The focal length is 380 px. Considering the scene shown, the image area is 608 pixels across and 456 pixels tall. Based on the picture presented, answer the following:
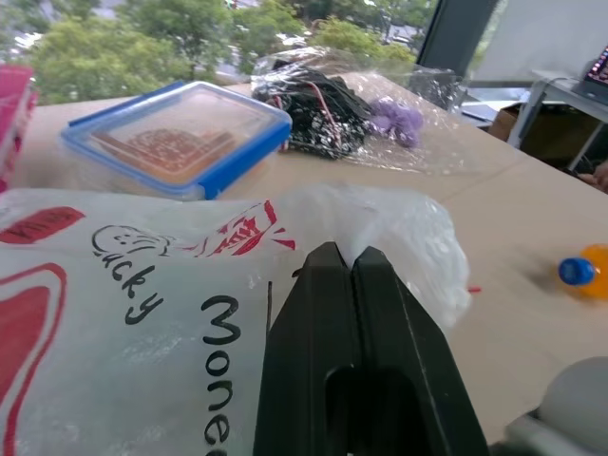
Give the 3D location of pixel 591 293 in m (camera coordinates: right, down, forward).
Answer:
(0.276, 0.060, 0.354)

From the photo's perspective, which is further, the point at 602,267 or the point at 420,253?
the point at 602,267

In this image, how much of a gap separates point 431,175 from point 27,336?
472 mm

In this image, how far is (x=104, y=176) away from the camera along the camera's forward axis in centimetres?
29.1

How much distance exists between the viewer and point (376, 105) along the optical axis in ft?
1.734

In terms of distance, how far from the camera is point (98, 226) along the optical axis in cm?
15.2

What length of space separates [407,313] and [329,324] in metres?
0.015

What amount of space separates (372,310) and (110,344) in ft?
0.241

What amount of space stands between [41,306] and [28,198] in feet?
0.269

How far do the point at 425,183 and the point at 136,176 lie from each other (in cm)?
34.3

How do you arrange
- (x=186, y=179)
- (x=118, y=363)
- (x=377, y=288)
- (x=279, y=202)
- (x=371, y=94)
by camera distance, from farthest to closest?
(x=371, y=94) → (x=186, y=179) → (x=279, y=202) → (x=118, y=363) → (x=377, y=288)

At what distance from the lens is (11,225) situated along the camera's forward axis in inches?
5.91

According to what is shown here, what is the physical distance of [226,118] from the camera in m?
0.374

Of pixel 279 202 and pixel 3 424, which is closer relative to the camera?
pixel 3 424

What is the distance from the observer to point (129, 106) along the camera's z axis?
35.6 centimetres

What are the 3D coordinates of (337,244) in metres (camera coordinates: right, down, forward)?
(0.008, 0.004, 0.093)

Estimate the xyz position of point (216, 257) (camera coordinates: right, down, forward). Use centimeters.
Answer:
(-2.9, 0.9, 12.3)

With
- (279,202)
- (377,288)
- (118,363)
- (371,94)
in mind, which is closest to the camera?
(377,288)

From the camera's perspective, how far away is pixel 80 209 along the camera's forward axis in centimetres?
16.3

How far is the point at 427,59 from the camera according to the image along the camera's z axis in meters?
1.211

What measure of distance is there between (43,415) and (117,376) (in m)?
0.019

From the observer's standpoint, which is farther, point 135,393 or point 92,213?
point 92,213

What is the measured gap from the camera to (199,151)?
317mm
